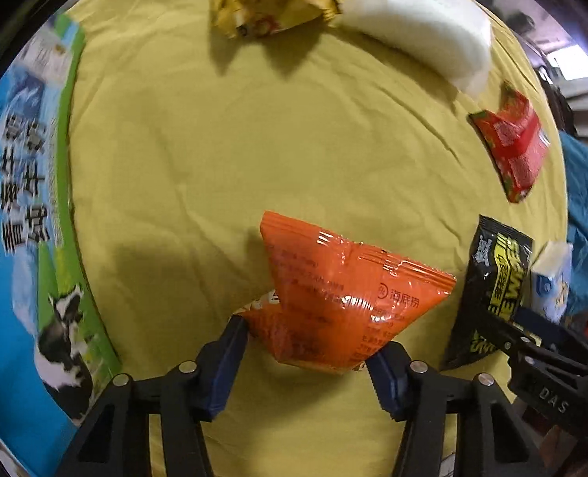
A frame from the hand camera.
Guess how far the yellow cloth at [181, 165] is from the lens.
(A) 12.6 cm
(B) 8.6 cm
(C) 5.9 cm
(B)
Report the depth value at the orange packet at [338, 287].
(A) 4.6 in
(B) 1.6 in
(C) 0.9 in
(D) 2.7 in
(D)
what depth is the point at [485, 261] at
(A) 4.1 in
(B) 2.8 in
(A)
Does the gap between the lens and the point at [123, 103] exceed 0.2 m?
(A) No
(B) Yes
(A)
